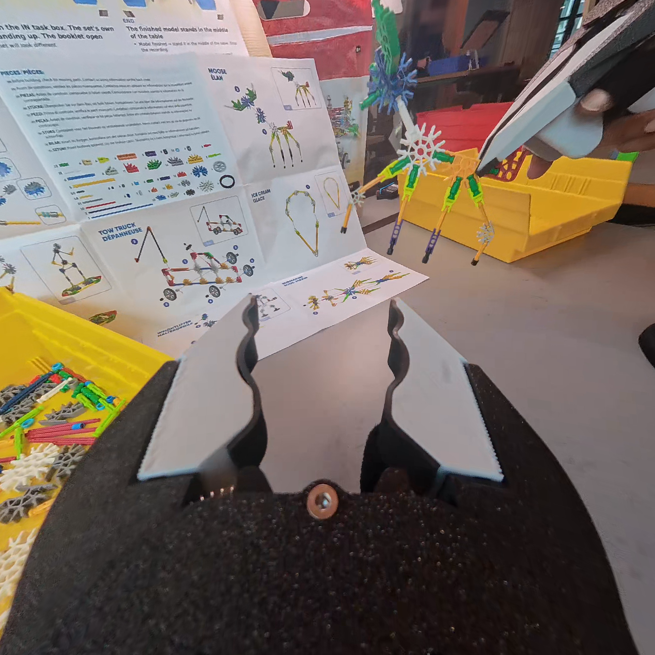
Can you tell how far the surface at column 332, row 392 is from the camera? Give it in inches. 10.5 in
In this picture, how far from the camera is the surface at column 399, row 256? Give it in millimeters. 470 mm
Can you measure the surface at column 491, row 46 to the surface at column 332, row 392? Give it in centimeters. 527.3 cm
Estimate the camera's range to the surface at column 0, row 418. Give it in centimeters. 26.7 cm
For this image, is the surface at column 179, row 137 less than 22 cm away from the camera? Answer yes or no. No
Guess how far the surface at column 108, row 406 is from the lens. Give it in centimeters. 26.7 cm
